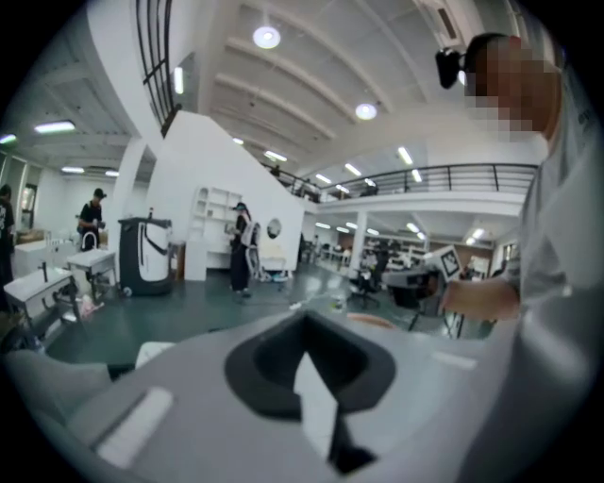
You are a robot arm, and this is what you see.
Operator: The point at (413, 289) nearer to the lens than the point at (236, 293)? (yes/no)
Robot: yes
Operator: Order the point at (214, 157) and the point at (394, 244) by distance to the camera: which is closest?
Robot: point at (214, 157)
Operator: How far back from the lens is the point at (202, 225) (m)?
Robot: 2.68
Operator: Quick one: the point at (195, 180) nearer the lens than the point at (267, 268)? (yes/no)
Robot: yes
